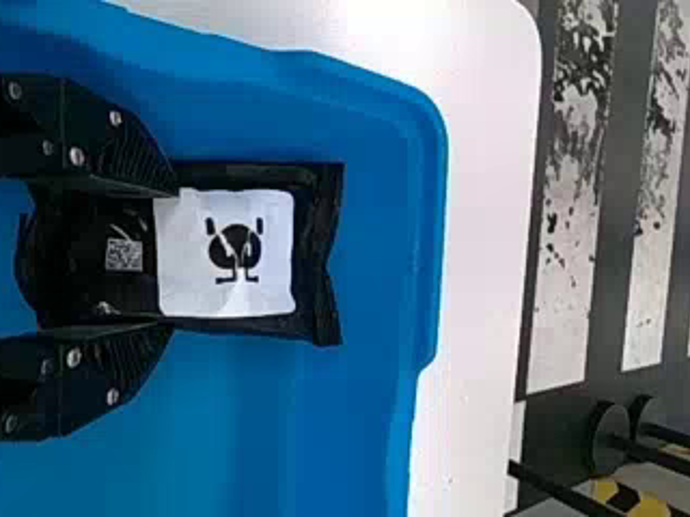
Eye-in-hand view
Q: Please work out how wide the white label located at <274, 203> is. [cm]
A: 6.0 centimetres
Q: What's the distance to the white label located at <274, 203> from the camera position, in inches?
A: 8.4 inches
